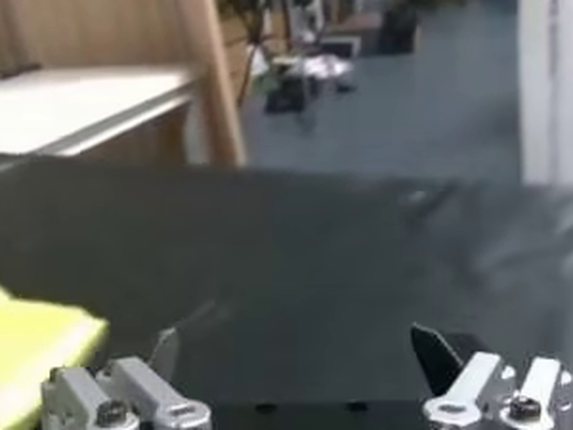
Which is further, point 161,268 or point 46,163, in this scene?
point 46,163

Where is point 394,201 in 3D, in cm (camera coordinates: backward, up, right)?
(-45.0, 1.0, 7.6)

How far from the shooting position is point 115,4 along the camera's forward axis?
65.82 inches

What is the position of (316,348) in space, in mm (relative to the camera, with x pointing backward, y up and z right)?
(-327, -68, 15)

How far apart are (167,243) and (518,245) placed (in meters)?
0.254

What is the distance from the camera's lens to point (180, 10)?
1.615 meters

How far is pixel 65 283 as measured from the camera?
1.524ft

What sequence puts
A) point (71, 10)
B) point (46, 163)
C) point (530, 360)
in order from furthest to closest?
point (71, 10) → point (46, 163) → point (530, 360)

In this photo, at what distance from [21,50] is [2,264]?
151.8 cm

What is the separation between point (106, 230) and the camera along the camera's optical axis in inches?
21.05

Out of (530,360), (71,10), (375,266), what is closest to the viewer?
(530,360)

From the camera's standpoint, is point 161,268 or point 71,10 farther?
point 71,10

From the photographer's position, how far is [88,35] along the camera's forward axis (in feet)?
5.726

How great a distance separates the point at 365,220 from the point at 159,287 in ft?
0.483

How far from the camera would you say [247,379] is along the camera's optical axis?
31.9cm

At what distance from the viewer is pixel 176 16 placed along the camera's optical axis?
162.8 cm

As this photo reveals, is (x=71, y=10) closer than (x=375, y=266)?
No

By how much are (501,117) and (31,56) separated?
1.859 metres

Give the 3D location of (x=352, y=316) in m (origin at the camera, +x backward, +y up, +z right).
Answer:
(-0.343, -0.054, 0.035)

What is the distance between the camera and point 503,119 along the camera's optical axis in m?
2.634

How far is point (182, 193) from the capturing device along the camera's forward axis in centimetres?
56.5

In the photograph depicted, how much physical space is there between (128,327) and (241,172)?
222 mm

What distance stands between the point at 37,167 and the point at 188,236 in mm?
353
